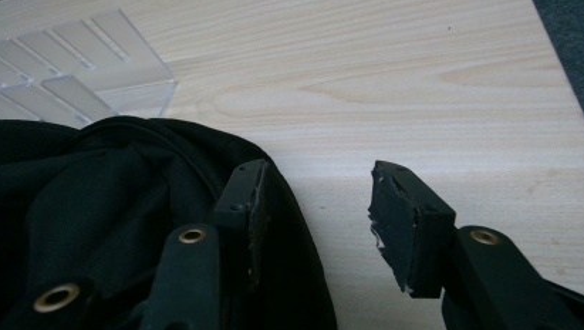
### Give the 3D distance separating the spot at pixel (493, 225) and the spot at pixel (485, 205).
around 0.4in

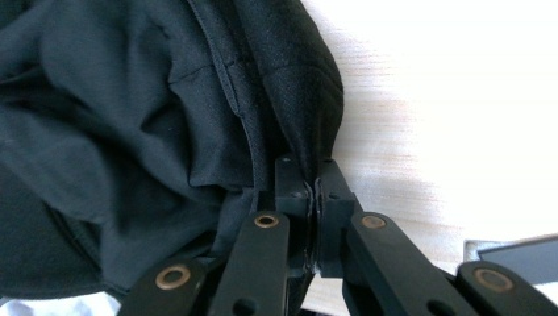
### Give the 3D distance separating the spot at pixel (336, 152) and the spot at pixel (456, 48).
around 3.0in

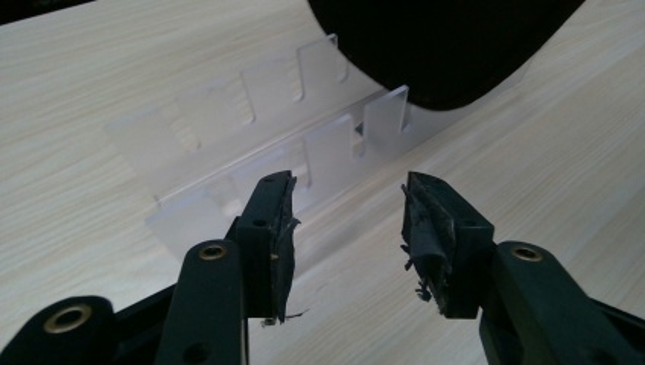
### Give the 3D distance separating the spot at pixel (508, 350) and the spot at pixel (298, 40).
around 13.0in

